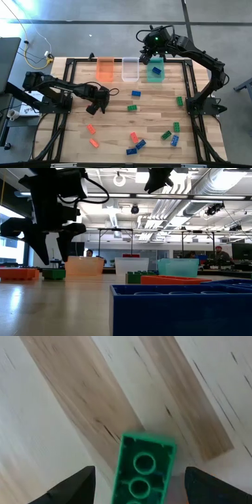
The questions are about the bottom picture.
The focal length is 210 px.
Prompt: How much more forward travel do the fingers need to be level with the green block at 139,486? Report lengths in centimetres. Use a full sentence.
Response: Counting only the direction the gripper points, the green block at 139,486 is ahead of the jaw tips by 1.5 centimetres.

